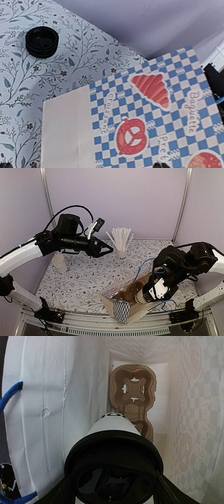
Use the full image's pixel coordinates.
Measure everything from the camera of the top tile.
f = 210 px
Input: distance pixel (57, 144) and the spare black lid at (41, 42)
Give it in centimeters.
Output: 31.2 cm
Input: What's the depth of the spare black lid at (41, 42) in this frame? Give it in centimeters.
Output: 52.6 cm
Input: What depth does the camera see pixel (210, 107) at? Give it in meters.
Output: 0.229 m
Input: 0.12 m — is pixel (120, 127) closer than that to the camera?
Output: No
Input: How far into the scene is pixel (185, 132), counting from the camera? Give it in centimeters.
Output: 22.9 cm
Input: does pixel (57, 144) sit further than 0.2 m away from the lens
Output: Yes
